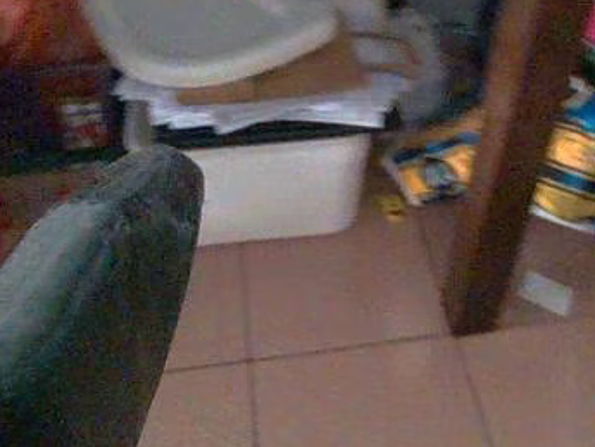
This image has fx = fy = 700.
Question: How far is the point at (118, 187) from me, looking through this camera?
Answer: In this image, the depth of the point at (118, 187) is roughly 8.4 cm.

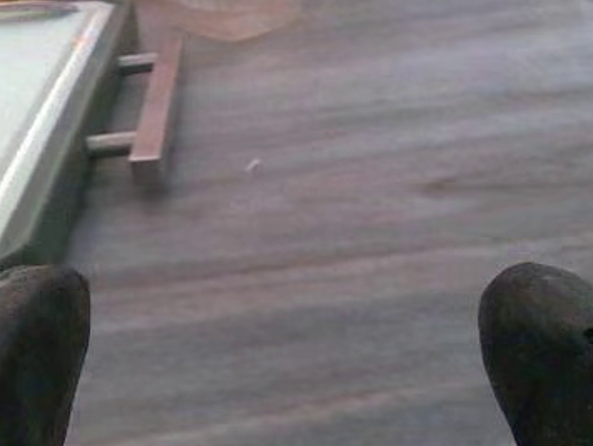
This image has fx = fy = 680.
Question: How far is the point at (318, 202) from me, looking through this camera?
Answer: In this image, the depth of the point at (318, 202) is roughly 23.1 cm.

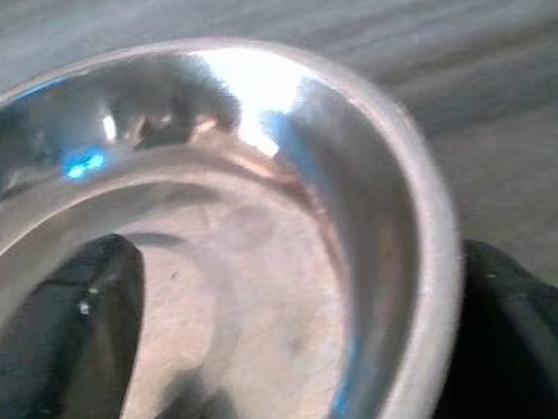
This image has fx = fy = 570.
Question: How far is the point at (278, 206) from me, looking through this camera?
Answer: In this image, the depth of the point at (278, 206) is roughly 13.6 cm.

